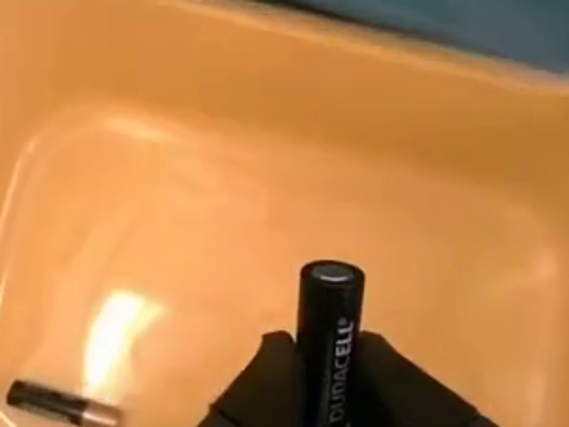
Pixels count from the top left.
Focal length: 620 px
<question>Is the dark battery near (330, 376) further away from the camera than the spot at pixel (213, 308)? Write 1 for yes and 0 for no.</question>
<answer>0</answer>
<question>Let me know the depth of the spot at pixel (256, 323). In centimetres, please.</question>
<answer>Close to 25.1 cm.</answer>
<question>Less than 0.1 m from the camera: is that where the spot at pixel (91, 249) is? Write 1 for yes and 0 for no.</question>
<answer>0</answer>
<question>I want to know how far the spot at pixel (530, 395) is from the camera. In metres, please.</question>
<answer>Roughly 0.253 m from the viewpoint.</answer>
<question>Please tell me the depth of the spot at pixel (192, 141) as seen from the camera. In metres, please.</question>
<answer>0.272 m, roughly.</answer>
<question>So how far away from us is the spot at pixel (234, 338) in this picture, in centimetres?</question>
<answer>That's 24.8 cm.</answer>
